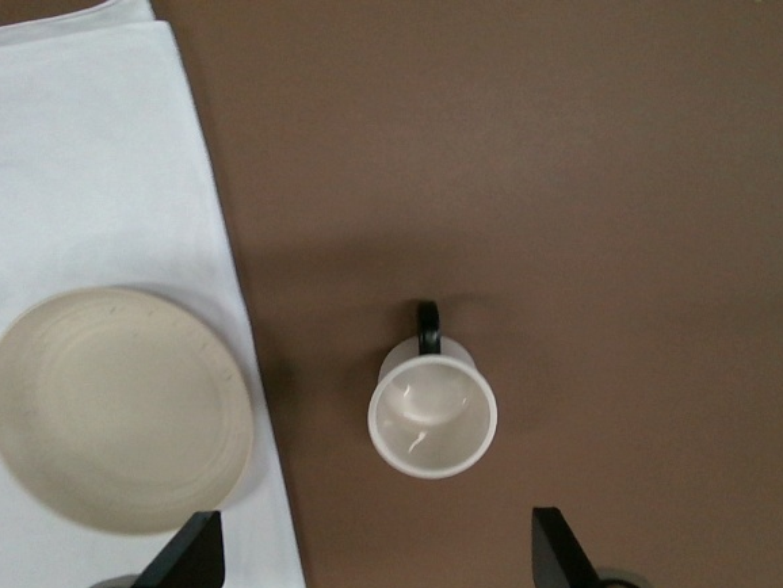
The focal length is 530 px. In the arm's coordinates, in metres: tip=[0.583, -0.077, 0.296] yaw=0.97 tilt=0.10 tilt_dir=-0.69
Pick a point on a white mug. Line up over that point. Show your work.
White mug: at (434, 415)
Where the gripper would land: (399, 320)
Offset right in the picture ≈ 0.030 m
Offset up in the picture ≈ -0.084 m
Picture right, in the arm's axes = (cos(yaw), sin(yaw)) = (cos(0.97), sin(0.97)) = (0.565, 0.825)
Picture up, in the arm's axes = (-sin(yaw), cos(yaw)) = (-0.825, 0.565)
Move = offset right × picture right + offset up × picture up = 0.030 × (0.565, 0.825) + (-0.084) × (-0.825, 0.565) = (0.086, -0.023) m
Target = tip + move = (0.583, -0.077) + (0.086, -0.023) = (0.669, -0.100) m
Length of the move = √(0.086² + (-0.023)²) = 0.089 m
Lined up to begin with (within 0.02 m)? 0.089 ≥ 0.02, so no
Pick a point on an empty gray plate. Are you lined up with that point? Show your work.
Empty gray plate: at (111, 407)
Where the gripper would land: (399, 320)
Offset right in the picture ≈ -0.256 m
Offset up in the picture ≈ -0.074 m
Picture right, in the arm's axes = (cos(yaw), sin(yaw)) = (cos(0.97), sin(0.97)) = (0.565, 0.825)
Picture up, in the arm's axes = (-sin(yaw), cos(yaw)) = (-0.825, 0.565)
Move = offset right × picture right + offset up × picture up = -0.256 × (0.565, 0.825) + (-0.074) × (-0.825, 0.565) = (-0.084, -0.253) m
Target = tip + move = (0.583, -0.077) + (-0.084, -0.253) = (0.499, -0.330) m
Length of the move = √((-0.084)² + (-0.253)²) = 0.267 m
Lined up (within 0.02 m)? 0.267 ≥ 0.02, so no
